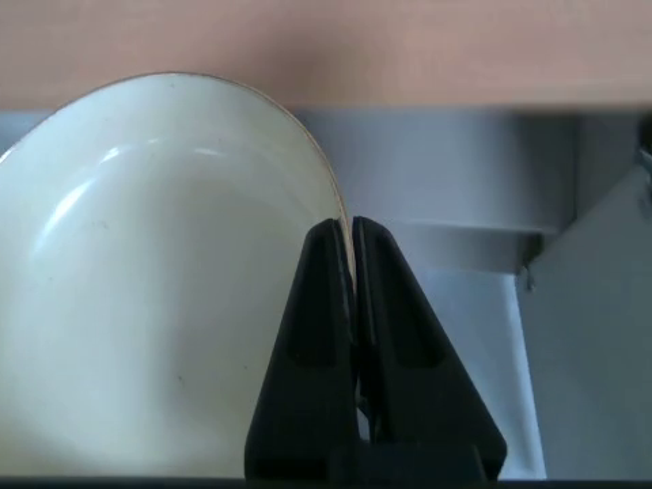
the point at x=397, y=192 depth from viewpoint ... 52 centimeters
the point at x=340, y=148 depth ... 54 centimeters
line length the point at x=489, y=359 to the point at x=440, y=122 ... 56 centimeters
which farther the point at x=503, y=208 or the point at x=489, y=359 ... the point at x=489, y=359
the point at x=544, y=162 camera distance ... 49 centimeters
the point at x=440, y=122 camera range ... 51 centimeters
Euclidean the point at x=340, y=148–the point at x=356, y=141 ... 2 centimeters
